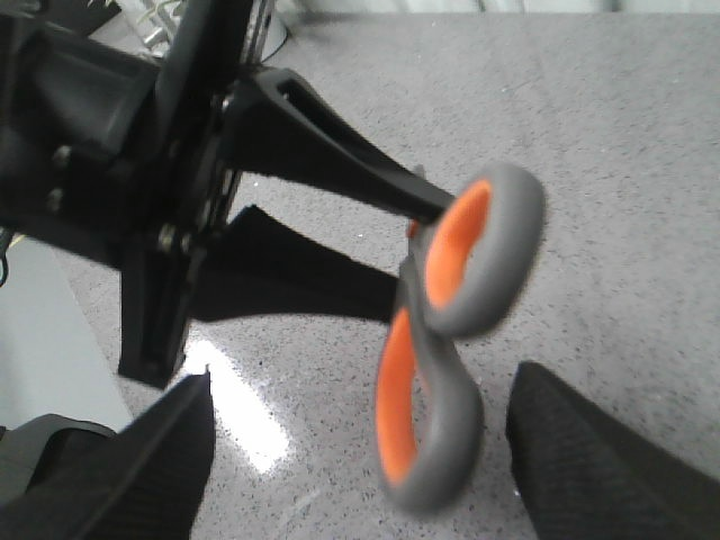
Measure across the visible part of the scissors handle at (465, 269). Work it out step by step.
True size ≈ 3.8 cm
Edges: (431, 326), (525, 170)
Apparent size = √((525 - 431)² + (326 - 170)²) = 182 px
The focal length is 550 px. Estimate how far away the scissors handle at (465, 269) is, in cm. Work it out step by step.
Depth = focal length × true size / apparent size = 550 × 3.8 / 182 = 11.5 cm
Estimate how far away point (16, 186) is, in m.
0.147
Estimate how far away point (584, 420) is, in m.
0.088
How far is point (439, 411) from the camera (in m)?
0.111
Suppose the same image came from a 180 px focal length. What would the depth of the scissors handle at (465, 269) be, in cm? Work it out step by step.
Depth = focal length × true size / apparent size = 180 × 3.8 / 182 = 3.8 cm
